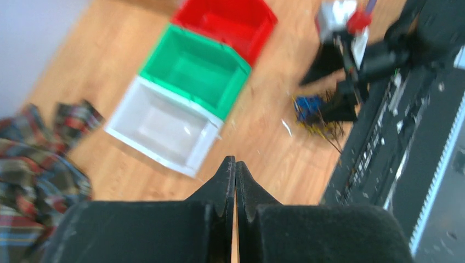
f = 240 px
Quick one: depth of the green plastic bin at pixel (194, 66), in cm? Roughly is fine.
Its depth is about 52 centimetres.

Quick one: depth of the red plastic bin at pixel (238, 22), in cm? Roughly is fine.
Its depth is about 53 centimetres.

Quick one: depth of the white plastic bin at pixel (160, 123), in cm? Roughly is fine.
Its depth is about 50 centimetres.

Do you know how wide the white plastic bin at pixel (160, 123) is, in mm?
119 millimetres

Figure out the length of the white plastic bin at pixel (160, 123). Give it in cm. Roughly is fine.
It's about 19 centimetres long.

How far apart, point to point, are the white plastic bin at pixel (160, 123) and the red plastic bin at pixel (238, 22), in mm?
About 282 millimetres apart.

